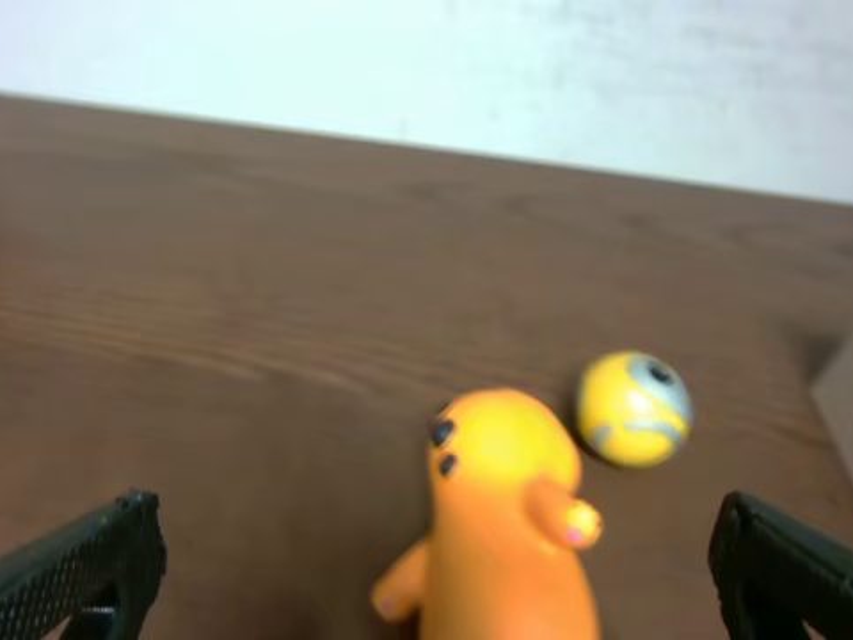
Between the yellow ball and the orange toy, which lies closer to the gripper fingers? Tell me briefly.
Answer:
Go with the orange toy.
